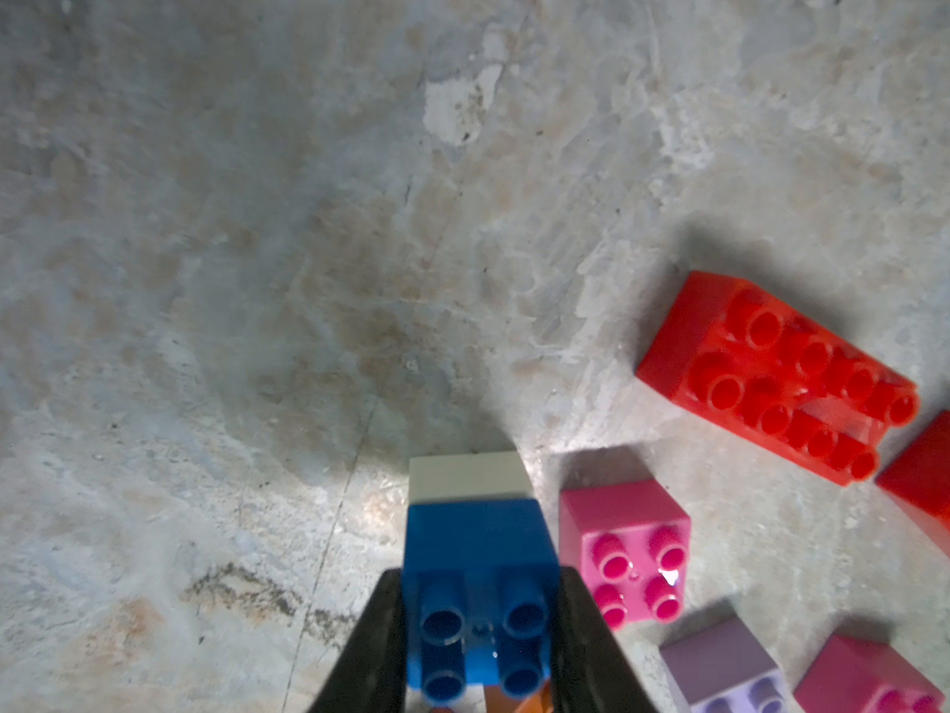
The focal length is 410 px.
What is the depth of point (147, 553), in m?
0.120
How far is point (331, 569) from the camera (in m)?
0.128
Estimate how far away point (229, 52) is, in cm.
9.0
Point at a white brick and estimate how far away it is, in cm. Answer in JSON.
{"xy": [469, 479], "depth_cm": 10.8}
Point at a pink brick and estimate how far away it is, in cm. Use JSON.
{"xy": [625, 546], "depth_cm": 11.5}
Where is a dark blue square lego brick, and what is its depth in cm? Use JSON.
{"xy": [481, 589], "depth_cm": 8.4}
